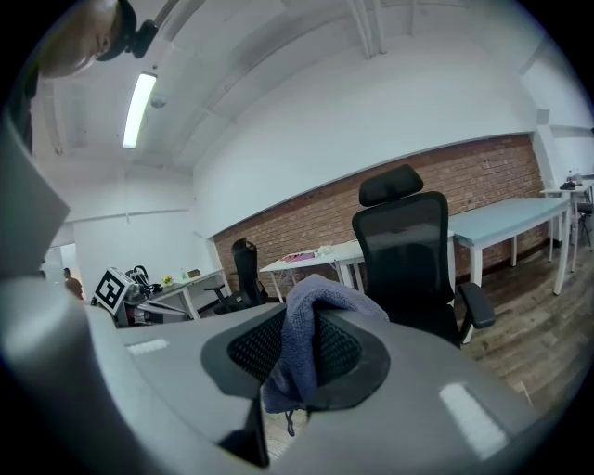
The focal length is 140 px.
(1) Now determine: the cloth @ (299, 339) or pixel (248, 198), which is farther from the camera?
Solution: pixel (248, 198)
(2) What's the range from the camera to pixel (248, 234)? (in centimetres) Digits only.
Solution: 219.2
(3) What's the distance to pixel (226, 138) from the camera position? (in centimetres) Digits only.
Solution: 188.7
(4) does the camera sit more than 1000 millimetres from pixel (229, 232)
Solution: Yes.
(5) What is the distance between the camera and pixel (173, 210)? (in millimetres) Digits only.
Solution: 2232
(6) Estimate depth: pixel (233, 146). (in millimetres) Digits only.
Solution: 1842
